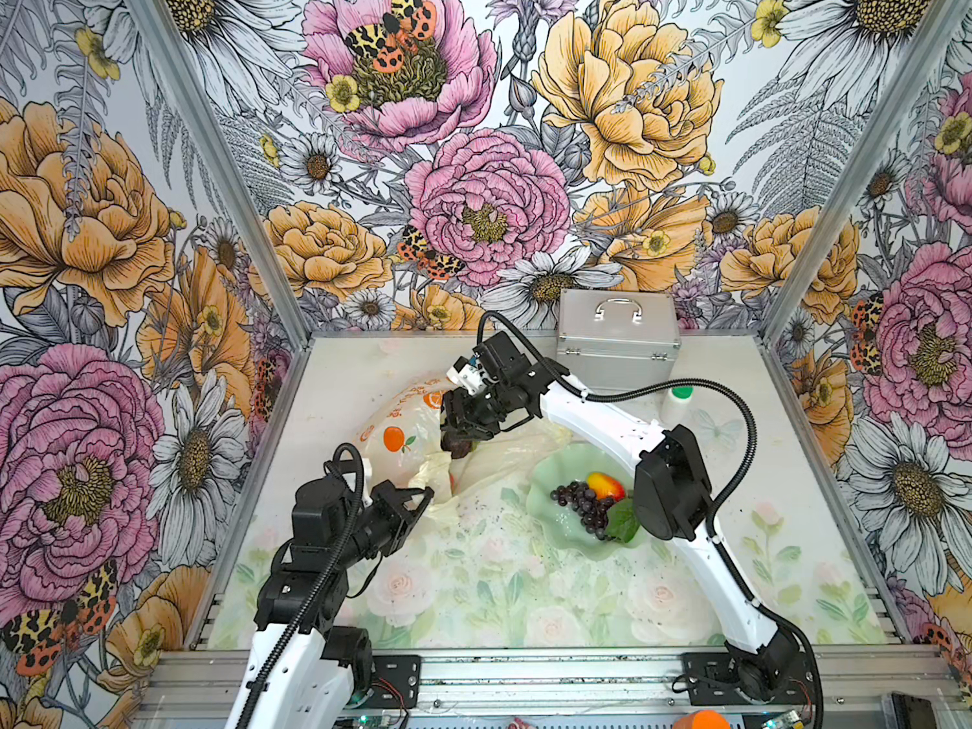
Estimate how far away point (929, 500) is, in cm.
80.5
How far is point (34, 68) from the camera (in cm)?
58.3
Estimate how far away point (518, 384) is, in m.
0.737
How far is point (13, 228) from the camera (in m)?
0.557
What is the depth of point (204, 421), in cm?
89.6
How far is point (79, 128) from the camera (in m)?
0.641
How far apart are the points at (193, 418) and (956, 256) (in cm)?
128.1
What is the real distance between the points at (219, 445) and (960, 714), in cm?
130.4
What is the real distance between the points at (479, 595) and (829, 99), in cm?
106.7
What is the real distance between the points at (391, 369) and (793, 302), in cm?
98.1
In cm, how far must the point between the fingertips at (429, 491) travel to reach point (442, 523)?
5.5
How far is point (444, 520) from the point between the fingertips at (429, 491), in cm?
5.5
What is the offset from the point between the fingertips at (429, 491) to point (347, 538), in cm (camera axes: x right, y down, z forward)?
-8.1, 3.0, -14.1
